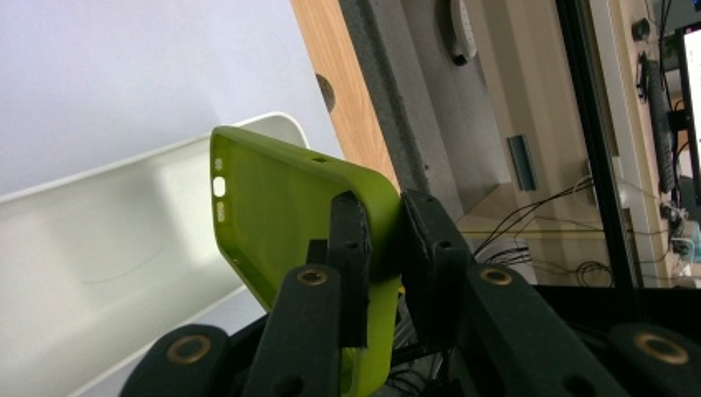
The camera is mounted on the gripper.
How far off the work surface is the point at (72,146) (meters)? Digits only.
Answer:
0.000
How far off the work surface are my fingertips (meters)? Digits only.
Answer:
0.224
